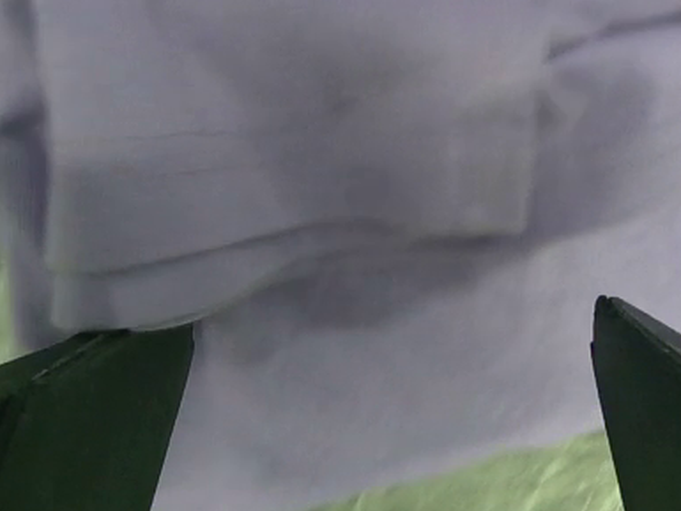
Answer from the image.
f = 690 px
camera to pixel (508, 232) distance pls
Measure in centimeters. -> 16.9 centimeters
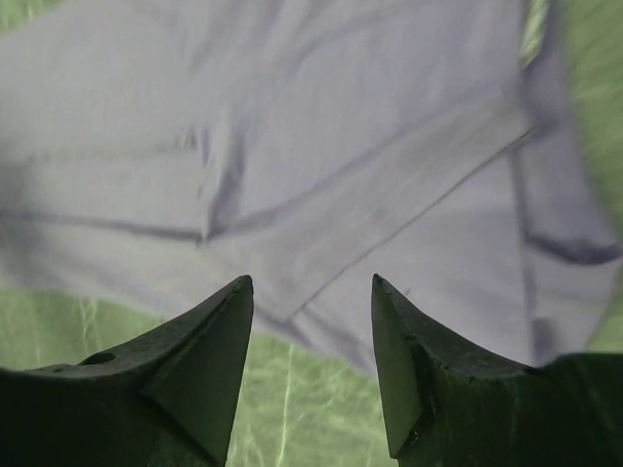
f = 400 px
camera to pixel (428, 363) distance pls
Measure in centimeters. -> 7.1 centimeters
